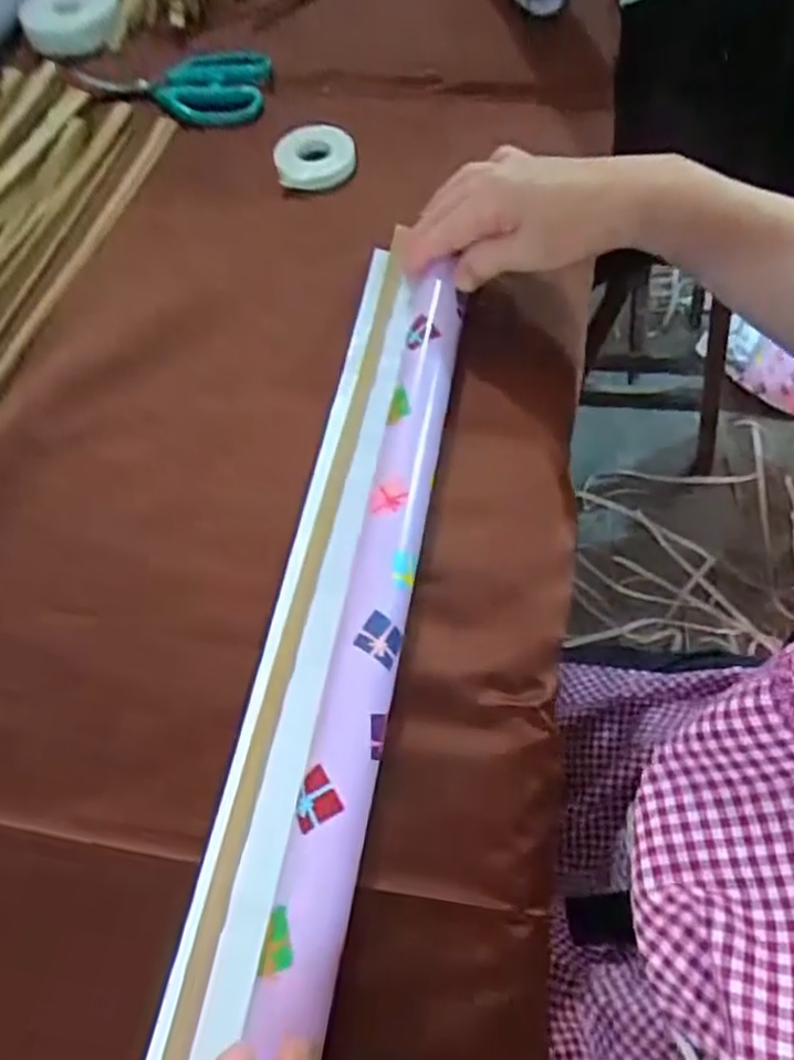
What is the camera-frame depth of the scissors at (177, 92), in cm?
60.5
